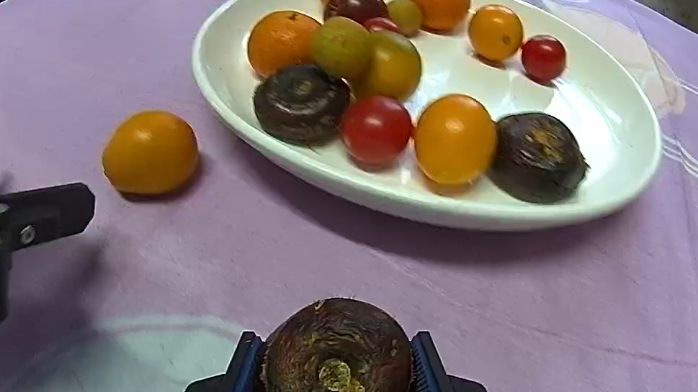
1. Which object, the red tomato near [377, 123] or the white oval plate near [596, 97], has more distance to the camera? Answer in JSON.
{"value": "white oval plate"}
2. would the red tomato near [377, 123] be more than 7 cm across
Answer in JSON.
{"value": false}
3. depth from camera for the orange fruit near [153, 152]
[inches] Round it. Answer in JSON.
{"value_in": 6}
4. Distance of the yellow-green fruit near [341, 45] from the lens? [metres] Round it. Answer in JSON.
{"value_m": 0.17}
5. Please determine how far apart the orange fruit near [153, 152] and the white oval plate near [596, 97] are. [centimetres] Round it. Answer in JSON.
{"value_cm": 25}
